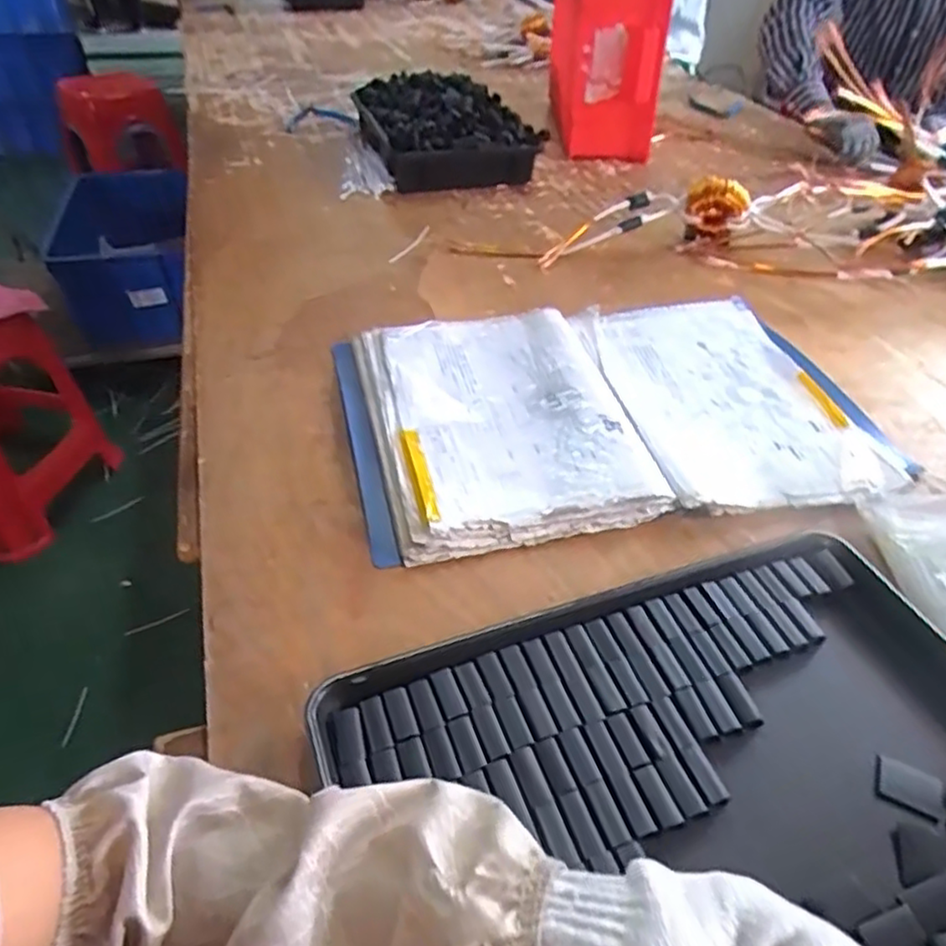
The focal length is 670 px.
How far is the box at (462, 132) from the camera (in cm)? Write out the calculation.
Opposite edges: (368, 143), (546, 131)
Actual span ≈ 30.5 cm
Apparent span = √((546 - 368)² + (143 - 131)²) = 178 px
Depth = focal length × actual span / apparent span = 670 × 30.5 / 178 = 114.8 cm
